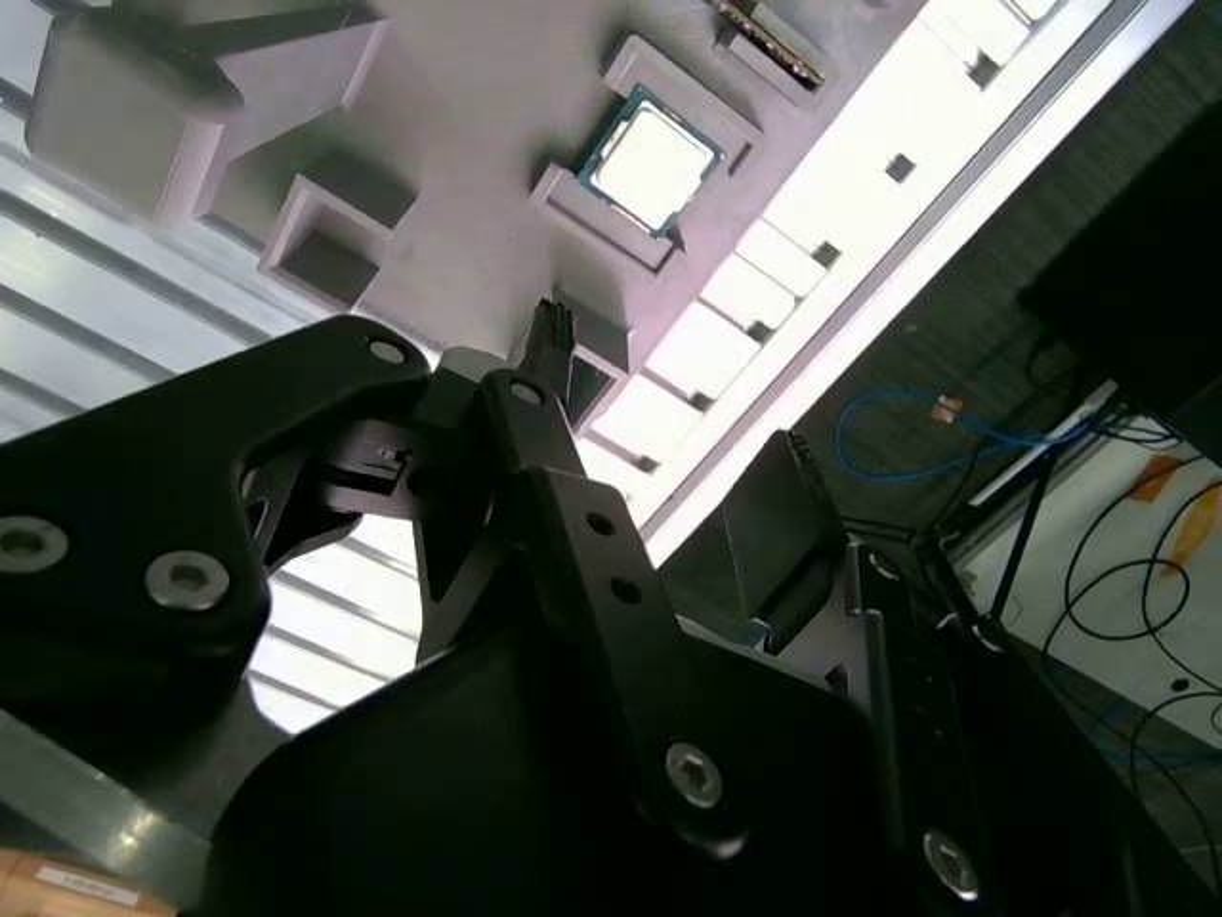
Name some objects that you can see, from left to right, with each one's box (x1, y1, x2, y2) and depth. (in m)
- blue cable: [834, 388, 1090, 483]; 1.335 m
- black cable: [1090, 422, 1184, 451]; 1.137 m

